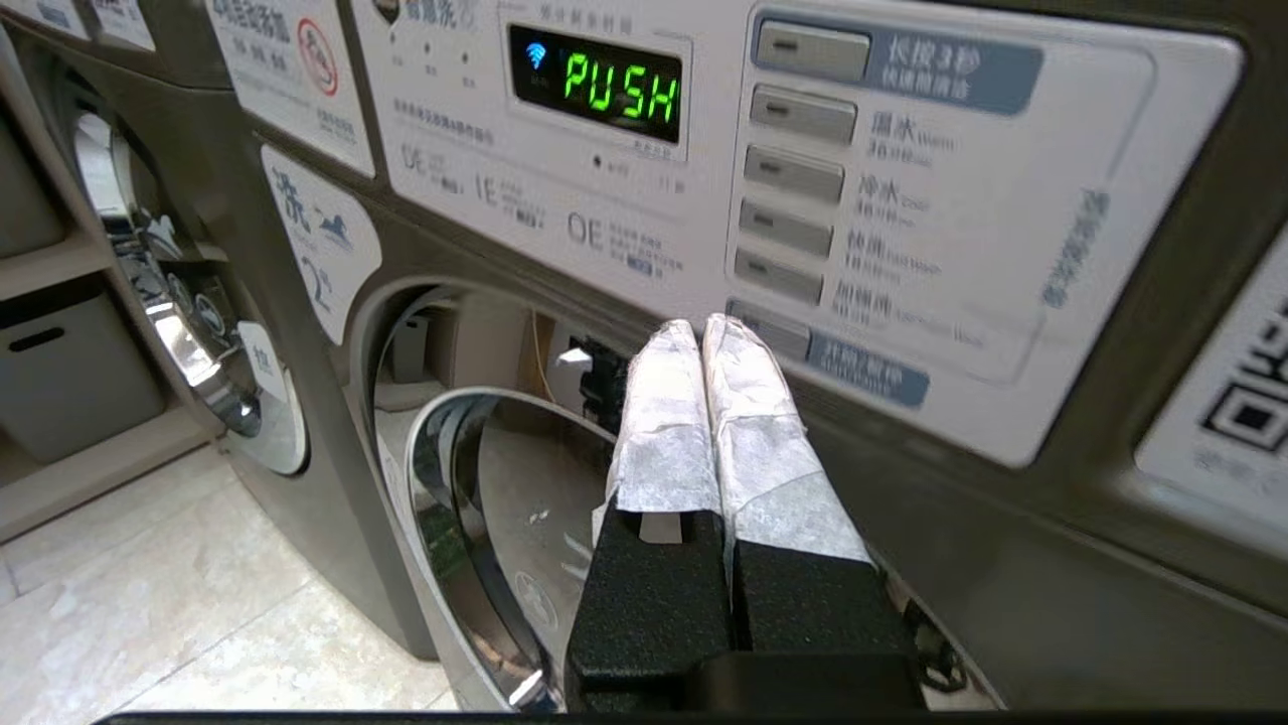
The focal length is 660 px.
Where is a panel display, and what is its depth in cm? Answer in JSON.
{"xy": [601, 82], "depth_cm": 20.3}
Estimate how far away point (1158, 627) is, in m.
0.177
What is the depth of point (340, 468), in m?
0.753
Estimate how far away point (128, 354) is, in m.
1.363
